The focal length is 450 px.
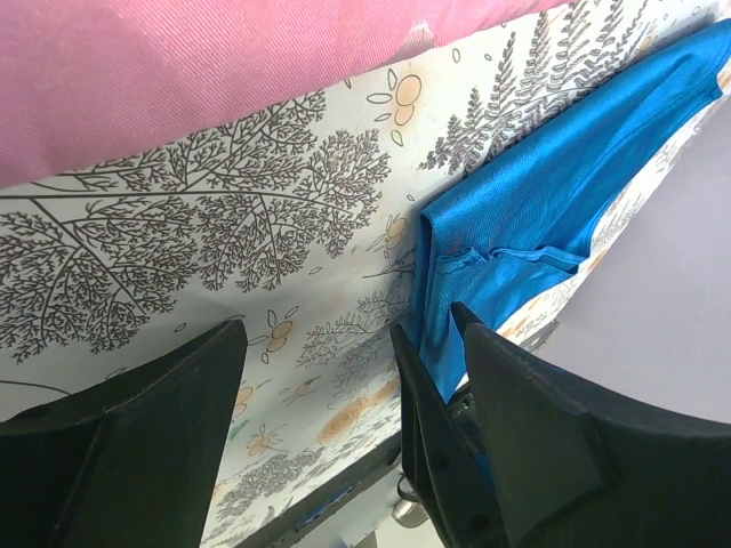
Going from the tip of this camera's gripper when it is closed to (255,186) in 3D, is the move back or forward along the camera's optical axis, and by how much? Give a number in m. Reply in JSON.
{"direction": "back", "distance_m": 0.032}

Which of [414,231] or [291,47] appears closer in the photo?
[291,47]

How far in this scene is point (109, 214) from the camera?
95 mm

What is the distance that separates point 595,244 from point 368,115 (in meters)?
0.478

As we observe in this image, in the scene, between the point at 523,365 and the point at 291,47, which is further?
the point at 523,365

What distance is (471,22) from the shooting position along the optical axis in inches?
4.16

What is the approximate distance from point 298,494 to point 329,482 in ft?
0.155

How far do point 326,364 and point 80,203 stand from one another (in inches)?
5.86

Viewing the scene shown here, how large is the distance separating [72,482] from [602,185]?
0.357m

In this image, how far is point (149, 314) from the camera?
0.396ft

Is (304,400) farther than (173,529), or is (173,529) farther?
(304,400)

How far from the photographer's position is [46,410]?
2.99 inches

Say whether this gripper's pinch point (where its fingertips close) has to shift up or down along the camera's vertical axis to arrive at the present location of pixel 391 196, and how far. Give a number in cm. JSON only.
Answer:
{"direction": "up", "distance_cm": 4.8}

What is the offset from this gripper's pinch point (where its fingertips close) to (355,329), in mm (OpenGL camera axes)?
(1, -7, -68)

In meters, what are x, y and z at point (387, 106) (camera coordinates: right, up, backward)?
(0.009, 0.051, -0.132)

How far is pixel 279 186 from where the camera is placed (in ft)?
0.404

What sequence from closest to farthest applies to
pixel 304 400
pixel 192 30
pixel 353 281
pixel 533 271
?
pixel 192 30 → pixel 353 281 → pixel 304 400 → pixel 533 271

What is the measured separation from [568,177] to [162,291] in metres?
0.239

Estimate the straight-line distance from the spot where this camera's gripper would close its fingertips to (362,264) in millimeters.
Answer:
40

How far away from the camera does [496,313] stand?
0.347 meters

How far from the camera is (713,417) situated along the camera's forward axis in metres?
0.601

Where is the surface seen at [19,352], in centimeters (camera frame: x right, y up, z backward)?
(-7.7, -1.7, -10.2)

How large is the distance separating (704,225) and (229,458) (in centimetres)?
62.4

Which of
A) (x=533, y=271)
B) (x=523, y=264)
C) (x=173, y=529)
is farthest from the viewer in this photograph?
(x=533, y=271)

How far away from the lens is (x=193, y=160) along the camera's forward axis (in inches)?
3.96

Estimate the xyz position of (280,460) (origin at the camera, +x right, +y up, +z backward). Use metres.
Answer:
(-0.045, -0.109, -0.266)

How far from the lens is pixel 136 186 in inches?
3.75
